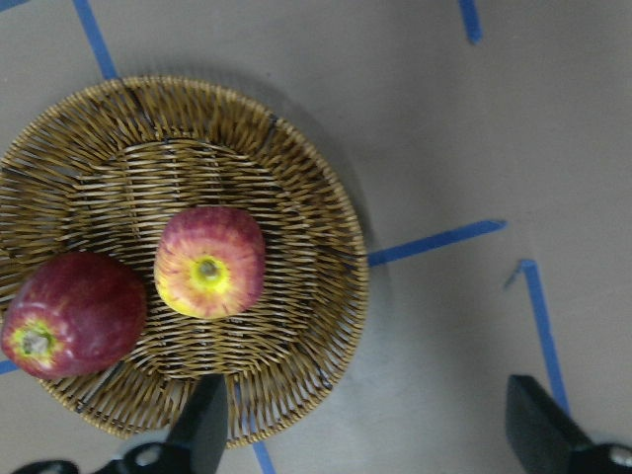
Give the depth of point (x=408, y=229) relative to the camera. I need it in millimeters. 334
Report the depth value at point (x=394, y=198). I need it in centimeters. 32.8
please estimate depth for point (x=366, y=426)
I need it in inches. 14.8
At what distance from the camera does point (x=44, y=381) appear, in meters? 0.315
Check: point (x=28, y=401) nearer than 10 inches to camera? no
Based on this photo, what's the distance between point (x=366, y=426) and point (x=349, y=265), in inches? 6.0
